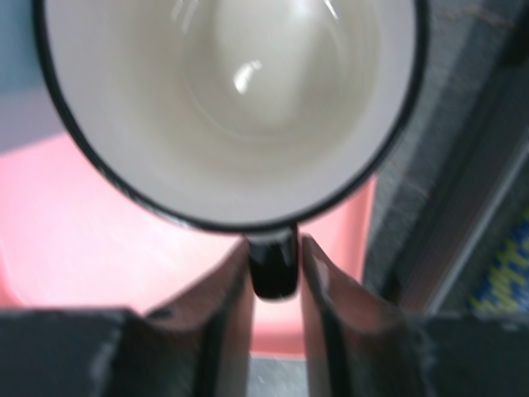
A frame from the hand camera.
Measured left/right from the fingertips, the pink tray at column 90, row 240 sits 10.8 cm left.
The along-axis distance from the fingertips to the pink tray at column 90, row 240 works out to 3.3 cm.
